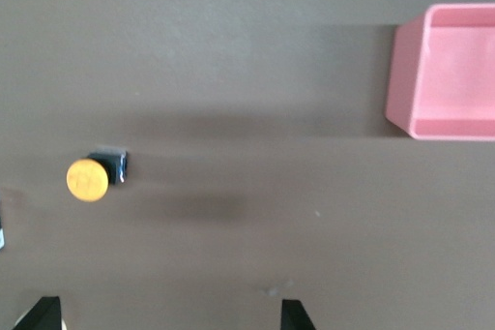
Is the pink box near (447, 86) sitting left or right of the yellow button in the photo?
right

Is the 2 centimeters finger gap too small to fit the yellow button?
yes

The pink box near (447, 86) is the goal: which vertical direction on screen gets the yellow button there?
up

